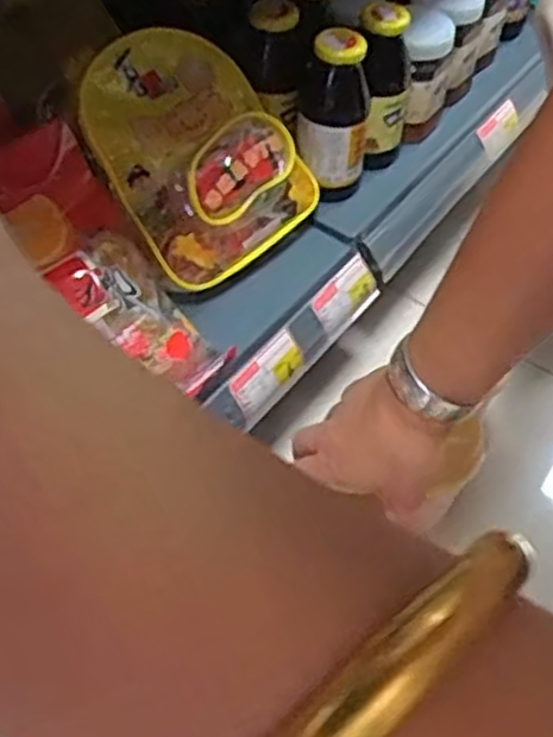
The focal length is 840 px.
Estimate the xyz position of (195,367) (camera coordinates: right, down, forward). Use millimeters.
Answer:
(-57, -1, 608)

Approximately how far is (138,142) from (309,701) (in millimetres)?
580

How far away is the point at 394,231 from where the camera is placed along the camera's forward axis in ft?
2.455

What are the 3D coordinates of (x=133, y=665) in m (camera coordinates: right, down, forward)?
(-0.015, 0.031, 0.093)

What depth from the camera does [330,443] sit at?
539 mm

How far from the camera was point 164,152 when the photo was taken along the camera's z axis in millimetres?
629

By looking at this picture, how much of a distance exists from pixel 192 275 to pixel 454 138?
33.4 cm

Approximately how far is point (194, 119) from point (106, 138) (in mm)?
76

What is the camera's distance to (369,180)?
0.763 m

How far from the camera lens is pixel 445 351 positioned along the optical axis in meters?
0.427

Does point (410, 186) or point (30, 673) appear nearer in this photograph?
point (30, 673)

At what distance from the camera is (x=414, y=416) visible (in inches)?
18.70

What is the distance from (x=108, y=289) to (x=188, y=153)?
0.132 m

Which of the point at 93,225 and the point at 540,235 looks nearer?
the point at 540,235

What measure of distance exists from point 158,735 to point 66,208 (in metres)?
0.550

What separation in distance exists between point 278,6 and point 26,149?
0.254 metres

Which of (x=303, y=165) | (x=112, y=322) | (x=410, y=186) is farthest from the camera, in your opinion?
(x=410, y=186)

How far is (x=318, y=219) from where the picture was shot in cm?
71.7

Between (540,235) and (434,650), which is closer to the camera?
(434,650)

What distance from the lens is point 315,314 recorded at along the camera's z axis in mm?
686

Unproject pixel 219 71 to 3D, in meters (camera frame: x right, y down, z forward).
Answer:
(-0.045, -0.237, 0.661)

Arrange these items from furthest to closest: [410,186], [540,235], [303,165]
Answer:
[410,186]
[303,165]
[540,235]

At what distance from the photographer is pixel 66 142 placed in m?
0.599
